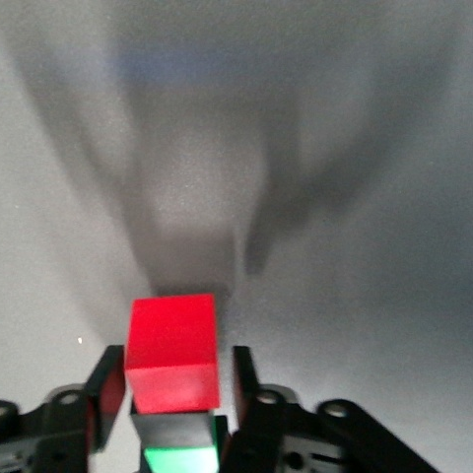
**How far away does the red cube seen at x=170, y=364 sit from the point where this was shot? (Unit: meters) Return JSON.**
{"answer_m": 0.133}

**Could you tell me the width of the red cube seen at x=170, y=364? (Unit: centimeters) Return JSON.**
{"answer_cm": 3.3}

